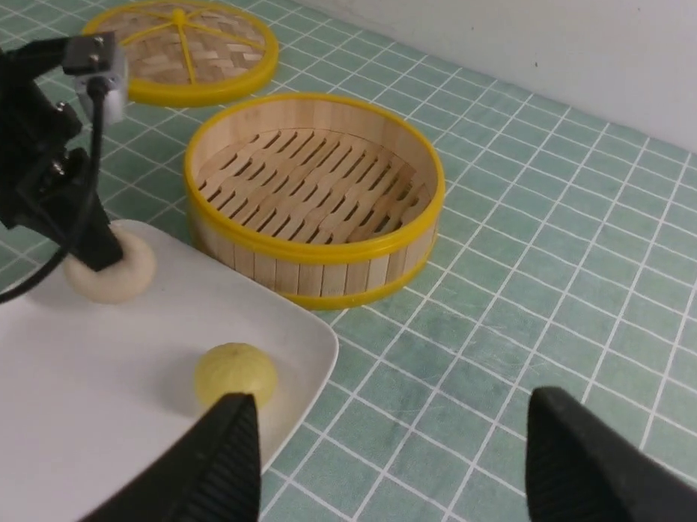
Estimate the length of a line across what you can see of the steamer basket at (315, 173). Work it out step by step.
True size ~ 20.8 cm
Edges: (189, 201), (442, 201)
Size in pixels = 442 - 189 = 253 px
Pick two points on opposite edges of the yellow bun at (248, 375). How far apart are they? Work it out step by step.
True size ~ 5.5 cm
Edges: (195, 375), (277, 375)
Size in pixels = 277 - 195 = 82 px
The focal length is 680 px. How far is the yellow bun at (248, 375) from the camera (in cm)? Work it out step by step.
Distance = focal length * true size / size in pixels = 680 * 5.5 / 82 = 45.6 cm
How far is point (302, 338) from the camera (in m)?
0.513
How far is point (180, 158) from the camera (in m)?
0.675
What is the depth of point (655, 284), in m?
0.621
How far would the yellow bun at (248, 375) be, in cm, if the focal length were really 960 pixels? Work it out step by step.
Distance = focal length * true size / size in pixels = 960 * 5.5 / 82 = 64.4 cm
